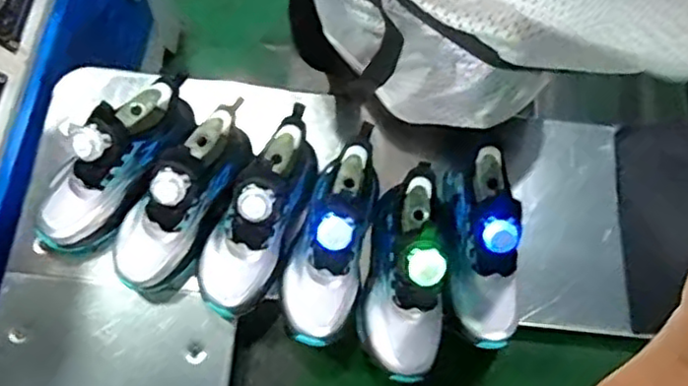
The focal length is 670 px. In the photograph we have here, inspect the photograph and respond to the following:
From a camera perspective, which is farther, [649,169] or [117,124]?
[649,169]

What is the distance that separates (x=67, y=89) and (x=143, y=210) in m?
0.193

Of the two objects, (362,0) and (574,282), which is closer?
(362,0)

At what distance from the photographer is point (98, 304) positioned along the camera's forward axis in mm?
668

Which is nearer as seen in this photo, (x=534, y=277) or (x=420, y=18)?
(x=420, y=18)

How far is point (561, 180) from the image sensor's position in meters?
0.737

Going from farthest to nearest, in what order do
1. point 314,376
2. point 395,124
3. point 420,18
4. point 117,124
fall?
point 395,124 → point 314,376 → point 117,124 → point 420,18

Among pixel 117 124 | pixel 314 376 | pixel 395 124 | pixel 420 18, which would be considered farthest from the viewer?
pixel 395 124

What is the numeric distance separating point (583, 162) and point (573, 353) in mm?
206

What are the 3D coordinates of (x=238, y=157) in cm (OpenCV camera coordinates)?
(-10.6, -3.6, 67.3)

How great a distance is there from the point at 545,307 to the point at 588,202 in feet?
0.420

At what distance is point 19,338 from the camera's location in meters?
0.654

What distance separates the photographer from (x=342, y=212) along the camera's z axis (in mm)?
608

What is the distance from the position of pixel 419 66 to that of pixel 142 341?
379 mm

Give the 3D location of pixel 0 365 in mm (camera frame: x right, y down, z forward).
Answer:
(-330, 166, 646)

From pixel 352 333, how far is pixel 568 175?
292mm

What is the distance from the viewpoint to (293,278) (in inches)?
25.60

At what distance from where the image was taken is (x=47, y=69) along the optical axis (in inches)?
34.53

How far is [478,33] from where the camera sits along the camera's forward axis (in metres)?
0.505

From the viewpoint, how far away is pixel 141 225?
2.151ft

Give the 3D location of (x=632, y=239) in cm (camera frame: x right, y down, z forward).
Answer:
(30.7, 5.0, 71.5)

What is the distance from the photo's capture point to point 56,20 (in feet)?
2.903

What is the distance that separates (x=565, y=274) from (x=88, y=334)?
1.613 ft
